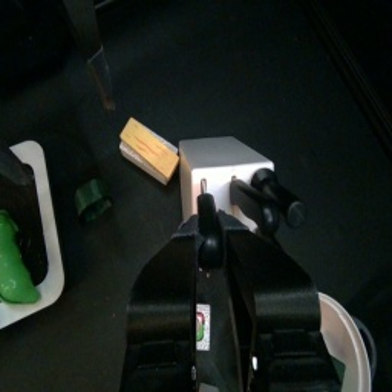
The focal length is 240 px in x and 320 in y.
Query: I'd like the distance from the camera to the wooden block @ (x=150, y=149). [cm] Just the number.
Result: 30.3
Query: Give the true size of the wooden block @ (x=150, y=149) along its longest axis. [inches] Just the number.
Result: 3.0
